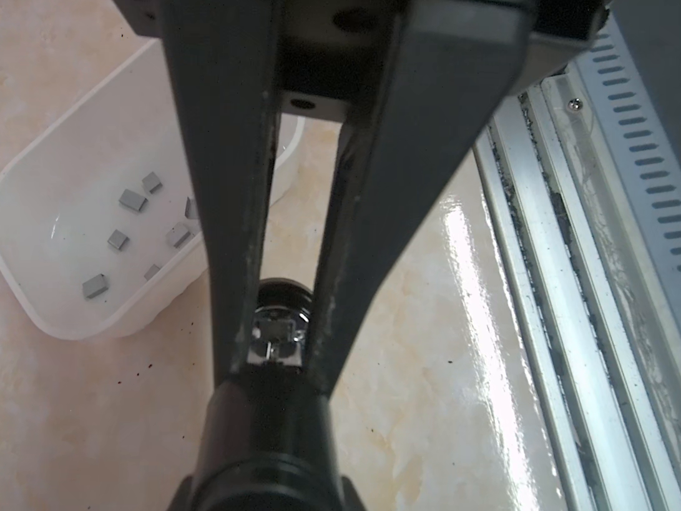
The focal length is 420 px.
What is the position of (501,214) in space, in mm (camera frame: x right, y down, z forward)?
(117, -29, 347)

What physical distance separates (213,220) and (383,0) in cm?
4.4

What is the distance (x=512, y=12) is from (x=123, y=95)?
0.349m

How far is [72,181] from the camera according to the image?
13.23 inches

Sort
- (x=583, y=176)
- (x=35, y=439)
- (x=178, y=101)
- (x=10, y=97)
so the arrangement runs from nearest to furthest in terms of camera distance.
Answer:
(x=178, y=101), (x=35, y=439), (x=583, y=176), (x=10, y=97)

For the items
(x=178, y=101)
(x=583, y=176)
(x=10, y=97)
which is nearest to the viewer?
(x=178, y=101)

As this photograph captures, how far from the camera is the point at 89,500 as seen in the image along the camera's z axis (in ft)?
0.903

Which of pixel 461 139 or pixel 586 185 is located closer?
pixel 461 139

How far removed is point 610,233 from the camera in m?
0.338

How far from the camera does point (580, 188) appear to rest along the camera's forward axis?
35.1cm

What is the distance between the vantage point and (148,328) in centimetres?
31.5

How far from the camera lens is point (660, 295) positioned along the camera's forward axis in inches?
12.77

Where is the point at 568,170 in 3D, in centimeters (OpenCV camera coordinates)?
(16.7, -6.0, 35.7)

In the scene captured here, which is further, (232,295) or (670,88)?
(670,88)

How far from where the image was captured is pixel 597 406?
30.3 cm

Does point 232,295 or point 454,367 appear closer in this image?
point 232,295

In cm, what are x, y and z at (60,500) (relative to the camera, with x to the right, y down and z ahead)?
(-20.7, 17.0, 27.5)

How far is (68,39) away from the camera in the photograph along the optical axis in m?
0.416

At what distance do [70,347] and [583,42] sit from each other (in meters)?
0.364

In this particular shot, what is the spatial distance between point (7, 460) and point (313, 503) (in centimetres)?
35.3

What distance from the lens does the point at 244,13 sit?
62mm

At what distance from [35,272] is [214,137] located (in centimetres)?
31.5

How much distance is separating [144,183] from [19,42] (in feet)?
0.850
